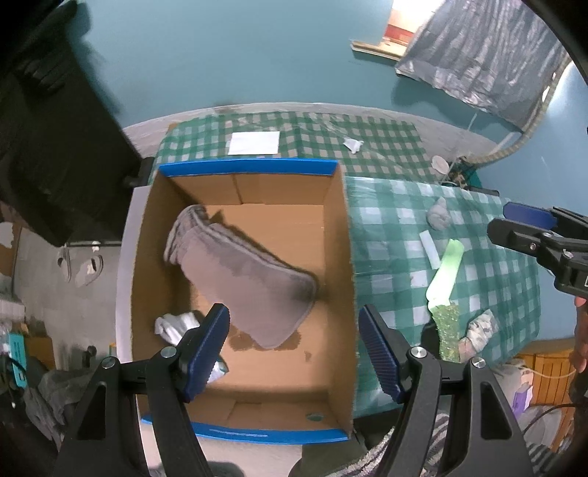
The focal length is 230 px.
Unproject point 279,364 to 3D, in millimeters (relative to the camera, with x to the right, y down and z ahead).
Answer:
(-18, 158, 275)

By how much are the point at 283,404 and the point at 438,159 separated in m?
1.267

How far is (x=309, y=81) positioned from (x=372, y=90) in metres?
0.261

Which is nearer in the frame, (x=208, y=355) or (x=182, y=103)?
(x=208, y=355)

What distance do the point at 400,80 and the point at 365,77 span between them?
15.3 centimetres

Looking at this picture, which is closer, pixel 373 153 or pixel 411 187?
pixel 411 187

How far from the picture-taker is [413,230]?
0.344 meters

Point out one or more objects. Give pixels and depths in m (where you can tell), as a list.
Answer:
- crumpled white cloth (172, 326): 0.234 m
- small grey balled sock (440, 215): 0.322 m
- open cardboard box (338, 257): 0.249 m
- grey folded garment (242, 271): 0.259 m
- mottled rag (478, 330)
- light green strip (444, 271): 0.312 m

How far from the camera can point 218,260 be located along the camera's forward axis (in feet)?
0.816

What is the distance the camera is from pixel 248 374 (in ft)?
0.878

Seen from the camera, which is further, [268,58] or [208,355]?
[268,58]

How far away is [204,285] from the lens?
246 millimetres

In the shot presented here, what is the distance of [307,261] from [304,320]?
83 millimetres

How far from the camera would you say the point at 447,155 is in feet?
3.450

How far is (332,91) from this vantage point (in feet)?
2.419

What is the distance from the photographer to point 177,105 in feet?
2.348

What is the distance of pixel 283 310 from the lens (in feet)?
0.880

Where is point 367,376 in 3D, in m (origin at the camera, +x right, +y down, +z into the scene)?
(0.108, 0.187, 0.274)
